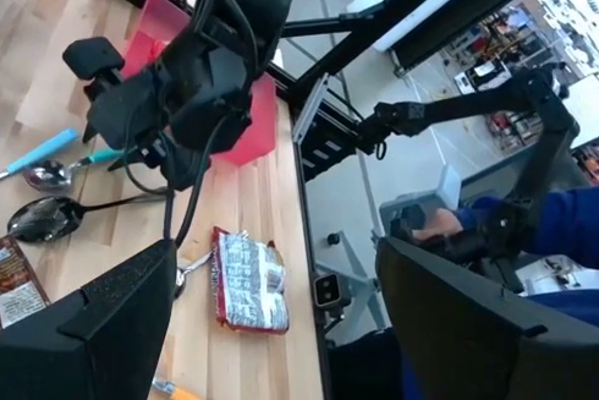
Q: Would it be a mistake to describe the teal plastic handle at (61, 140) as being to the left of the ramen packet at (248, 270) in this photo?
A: no
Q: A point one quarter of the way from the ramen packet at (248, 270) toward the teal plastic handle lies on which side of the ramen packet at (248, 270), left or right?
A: left
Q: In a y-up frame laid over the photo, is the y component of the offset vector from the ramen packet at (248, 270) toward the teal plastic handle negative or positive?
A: positive
